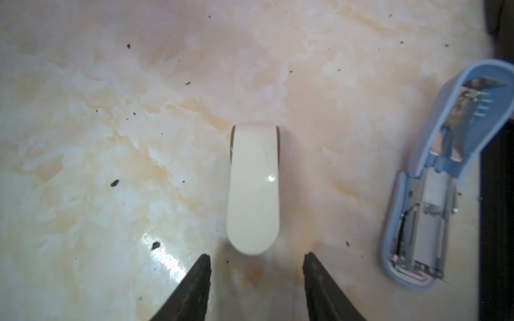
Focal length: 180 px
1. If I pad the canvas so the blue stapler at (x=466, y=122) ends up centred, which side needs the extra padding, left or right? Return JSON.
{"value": "right"}
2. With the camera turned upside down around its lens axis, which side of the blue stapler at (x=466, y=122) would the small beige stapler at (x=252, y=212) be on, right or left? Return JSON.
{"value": "right"}
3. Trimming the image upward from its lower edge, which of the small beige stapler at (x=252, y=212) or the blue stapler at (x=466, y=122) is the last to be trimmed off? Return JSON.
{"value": "the blue stapler"}
